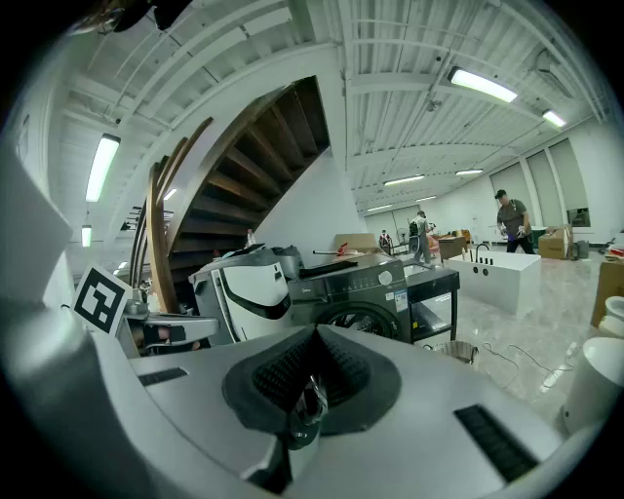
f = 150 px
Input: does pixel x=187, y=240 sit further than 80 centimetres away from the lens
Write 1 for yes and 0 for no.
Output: 1
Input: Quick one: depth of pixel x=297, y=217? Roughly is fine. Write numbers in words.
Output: Two hundred twenty-five centimetres
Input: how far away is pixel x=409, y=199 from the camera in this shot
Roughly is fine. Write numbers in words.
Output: Four hundred fifty-three centimetres
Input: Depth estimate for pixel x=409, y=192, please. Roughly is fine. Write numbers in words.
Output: Four hundred fifty-eight centimetres
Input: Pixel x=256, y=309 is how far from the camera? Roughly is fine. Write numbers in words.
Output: Ninety-three centimetres
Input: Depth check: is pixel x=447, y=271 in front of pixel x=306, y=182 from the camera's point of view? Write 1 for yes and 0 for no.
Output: 1
